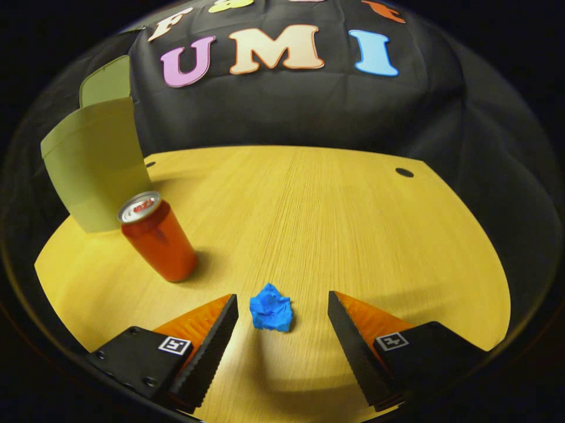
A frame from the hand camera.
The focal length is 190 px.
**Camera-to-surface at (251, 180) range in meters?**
0.410

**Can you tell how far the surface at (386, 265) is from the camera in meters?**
0.214

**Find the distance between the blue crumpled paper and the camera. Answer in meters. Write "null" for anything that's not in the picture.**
0.164

